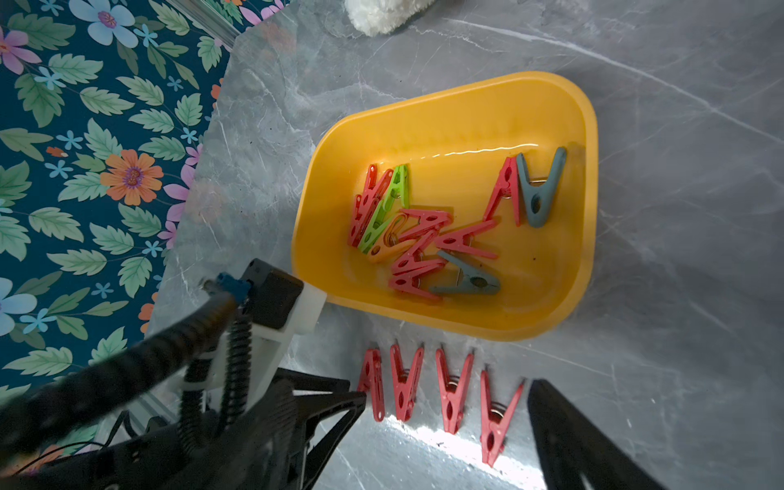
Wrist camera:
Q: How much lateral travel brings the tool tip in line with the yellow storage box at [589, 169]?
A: right 10.1 cm
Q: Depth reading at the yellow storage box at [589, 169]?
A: 15.0 cm
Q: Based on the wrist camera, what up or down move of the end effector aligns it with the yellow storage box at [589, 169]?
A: up 5.3 cm
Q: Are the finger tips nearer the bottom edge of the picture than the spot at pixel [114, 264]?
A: yes
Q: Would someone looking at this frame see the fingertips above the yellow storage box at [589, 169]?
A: no
